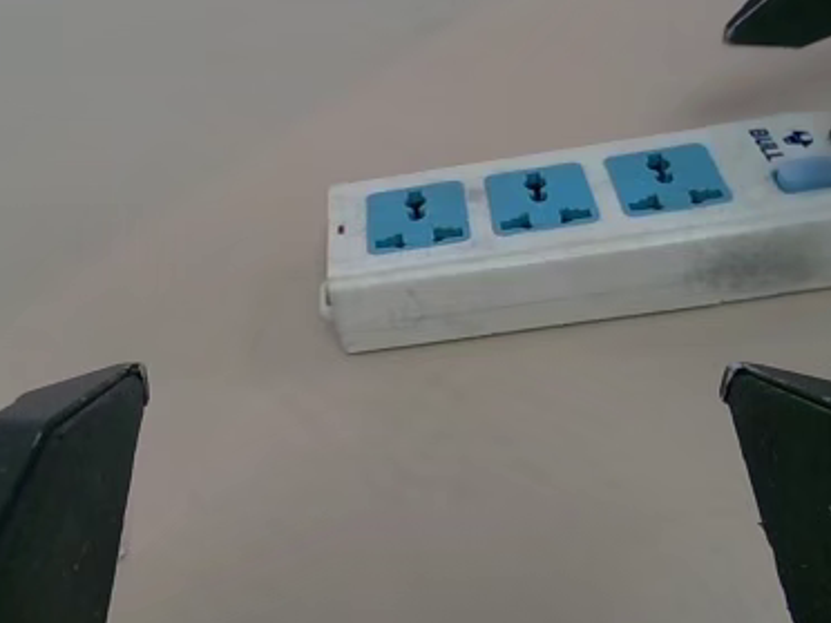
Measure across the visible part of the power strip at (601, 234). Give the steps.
Actual span ≈ 5.9 cm
Endpoints: (589, 148), (614, 316)
Span in pixels = √((614 - 589)² + (316 - 148)²) = 170 px
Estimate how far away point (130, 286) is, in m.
0.34
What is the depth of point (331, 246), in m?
0.29
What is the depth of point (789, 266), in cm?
27.7
